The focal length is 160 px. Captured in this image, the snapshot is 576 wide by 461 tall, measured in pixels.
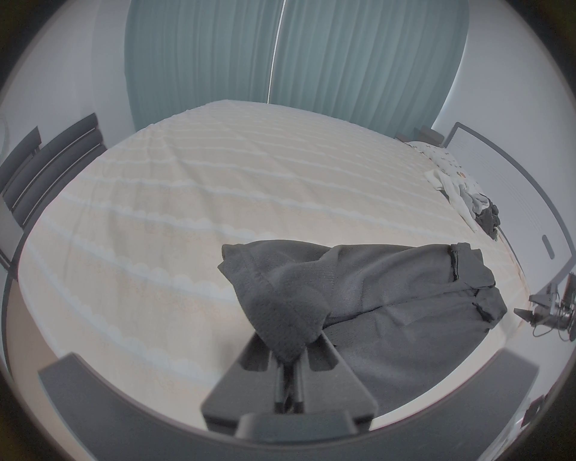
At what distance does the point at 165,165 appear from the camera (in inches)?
9.88

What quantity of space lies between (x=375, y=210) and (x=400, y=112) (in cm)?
169.3

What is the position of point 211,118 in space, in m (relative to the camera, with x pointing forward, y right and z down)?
(0.504, -0.307, -0.452)

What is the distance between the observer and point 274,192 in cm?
25.0

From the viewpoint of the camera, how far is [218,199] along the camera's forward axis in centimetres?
21.7

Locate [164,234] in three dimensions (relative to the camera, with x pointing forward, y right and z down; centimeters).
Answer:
(16.4, -15.3, 0.5)

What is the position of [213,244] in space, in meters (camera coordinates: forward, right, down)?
(0.171, -0.085, 0.016)

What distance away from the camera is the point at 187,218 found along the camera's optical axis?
0.185 m

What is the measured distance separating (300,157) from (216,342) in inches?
14.95

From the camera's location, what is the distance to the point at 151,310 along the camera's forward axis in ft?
0.361

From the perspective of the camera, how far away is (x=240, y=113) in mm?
594

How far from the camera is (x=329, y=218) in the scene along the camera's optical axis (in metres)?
0.234

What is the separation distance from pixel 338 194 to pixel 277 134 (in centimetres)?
31.6

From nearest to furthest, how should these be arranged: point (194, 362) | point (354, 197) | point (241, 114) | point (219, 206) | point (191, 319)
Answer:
point (194, 362) → point (191, 319) → point (219, 206) → point (354, 197) → point (241, 114)

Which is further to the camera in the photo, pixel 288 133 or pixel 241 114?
pixel 241 114

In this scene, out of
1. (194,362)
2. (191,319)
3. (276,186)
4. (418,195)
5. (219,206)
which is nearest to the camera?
(194,362)

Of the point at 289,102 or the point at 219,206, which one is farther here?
the point at 289,102

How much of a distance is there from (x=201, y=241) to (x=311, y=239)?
13.6 centimetres

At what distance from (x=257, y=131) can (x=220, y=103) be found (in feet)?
2.248

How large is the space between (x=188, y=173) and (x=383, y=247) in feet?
1.116

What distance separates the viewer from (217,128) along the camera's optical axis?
0.425 meters

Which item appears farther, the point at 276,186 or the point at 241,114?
the point at 241,114

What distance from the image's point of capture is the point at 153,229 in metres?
0.164
